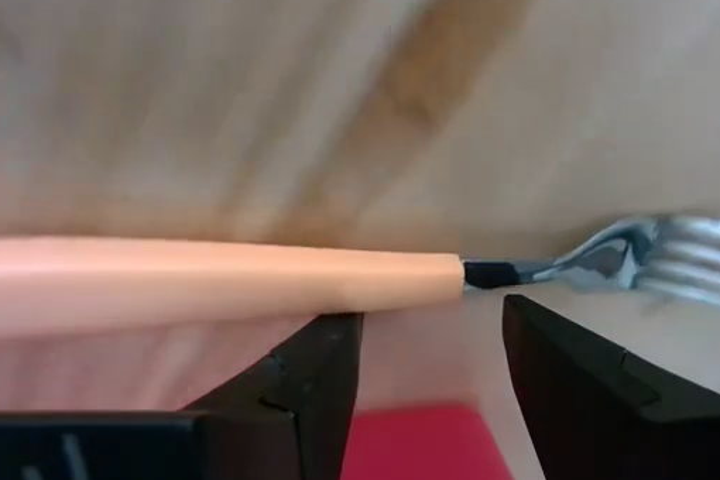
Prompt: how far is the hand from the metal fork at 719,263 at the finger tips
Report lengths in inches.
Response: about 3.2 inches

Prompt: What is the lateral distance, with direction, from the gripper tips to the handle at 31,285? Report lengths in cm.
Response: left 6.8 centimeters

